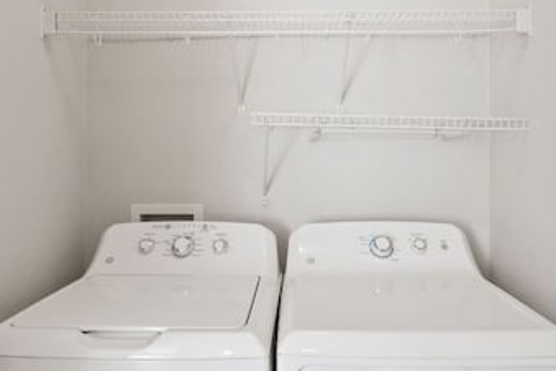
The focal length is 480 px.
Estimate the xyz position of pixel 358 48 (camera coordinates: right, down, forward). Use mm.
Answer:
(315, -534, 1837)

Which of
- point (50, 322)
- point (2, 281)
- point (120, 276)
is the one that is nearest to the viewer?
point (50, 322)

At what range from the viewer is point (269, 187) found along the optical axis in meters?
1.87

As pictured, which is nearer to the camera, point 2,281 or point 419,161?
point 2,281

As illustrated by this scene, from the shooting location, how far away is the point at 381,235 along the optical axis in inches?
65.8

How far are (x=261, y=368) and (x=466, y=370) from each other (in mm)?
457

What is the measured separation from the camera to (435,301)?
1333mm

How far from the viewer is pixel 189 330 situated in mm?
1102

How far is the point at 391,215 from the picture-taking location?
185cm

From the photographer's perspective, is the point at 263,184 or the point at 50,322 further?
the point at 263,184

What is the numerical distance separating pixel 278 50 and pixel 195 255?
843 mm

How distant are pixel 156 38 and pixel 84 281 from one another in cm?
95

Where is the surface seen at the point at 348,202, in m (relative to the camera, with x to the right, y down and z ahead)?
(0.28, 0.07, 1.86)

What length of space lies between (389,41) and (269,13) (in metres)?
0.49

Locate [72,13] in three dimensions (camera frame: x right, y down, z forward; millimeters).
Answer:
(-701, -588, 1637)

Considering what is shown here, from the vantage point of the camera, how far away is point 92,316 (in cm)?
122

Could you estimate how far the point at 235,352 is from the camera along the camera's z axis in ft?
3.50

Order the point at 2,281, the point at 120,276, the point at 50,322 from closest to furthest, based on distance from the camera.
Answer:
the point at 50,322 → the point at 2,281 → the point at 120,276

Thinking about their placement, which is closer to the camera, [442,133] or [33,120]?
[33,120]

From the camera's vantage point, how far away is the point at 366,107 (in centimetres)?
185

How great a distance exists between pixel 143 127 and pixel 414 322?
4.16 feet

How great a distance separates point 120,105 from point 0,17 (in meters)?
0.58

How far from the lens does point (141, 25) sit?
184 centimetres
